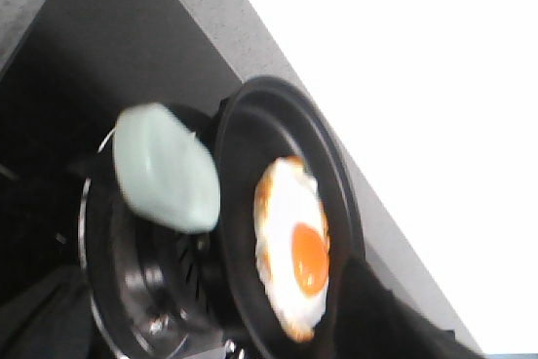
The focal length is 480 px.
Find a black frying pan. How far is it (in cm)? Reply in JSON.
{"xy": [268, 121], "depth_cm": 30.4}
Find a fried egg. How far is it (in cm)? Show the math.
Position in the image: (289, 217)
Endpoints: (288, 157), (297, 340)
Size in the image = √((297 - 288)² + (340 - 157)²) = 183 px
Actual size ≈ 11.5 cm
Distance = focal length × actual size / size in the image = 480 × 11.5 / 183 = 30.2 cm
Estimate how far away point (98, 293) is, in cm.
24.3
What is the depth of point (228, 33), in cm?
43.2
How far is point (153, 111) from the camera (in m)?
0.138
